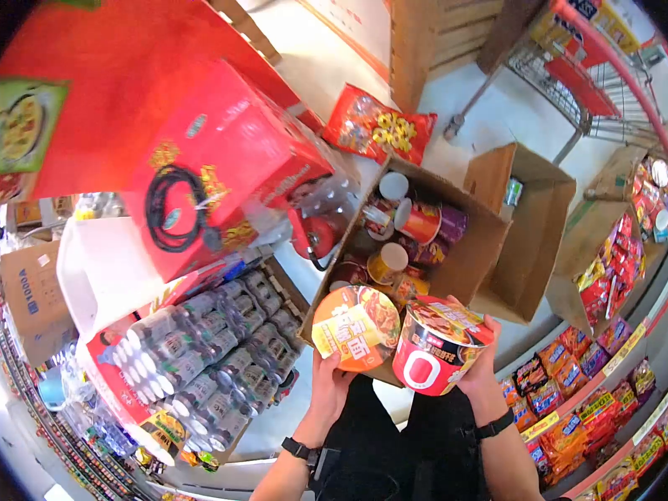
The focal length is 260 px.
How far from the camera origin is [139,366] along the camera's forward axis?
0.46 meters

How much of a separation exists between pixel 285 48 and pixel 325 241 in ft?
3.37

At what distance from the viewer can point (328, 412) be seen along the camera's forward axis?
1.223ft

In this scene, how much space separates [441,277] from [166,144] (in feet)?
2.83

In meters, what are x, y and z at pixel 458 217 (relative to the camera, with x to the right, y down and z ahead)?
(0.427, -0.113, 0.805)

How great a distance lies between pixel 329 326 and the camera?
416 millimetres

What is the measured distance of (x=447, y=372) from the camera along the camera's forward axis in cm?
30.0

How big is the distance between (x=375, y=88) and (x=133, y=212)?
3.634 ft

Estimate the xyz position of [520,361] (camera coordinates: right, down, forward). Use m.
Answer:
(0.901, 0.531, 0.910)

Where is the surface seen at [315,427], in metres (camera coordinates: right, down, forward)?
(-0.031, 0.290, 0.349)

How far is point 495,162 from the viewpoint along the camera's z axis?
685 mm

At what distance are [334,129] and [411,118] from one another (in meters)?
0.30

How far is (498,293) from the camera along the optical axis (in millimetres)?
929

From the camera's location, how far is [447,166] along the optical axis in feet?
4.19

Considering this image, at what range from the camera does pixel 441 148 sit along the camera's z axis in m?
1.28

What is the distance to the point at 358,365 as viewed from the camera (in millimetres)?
399
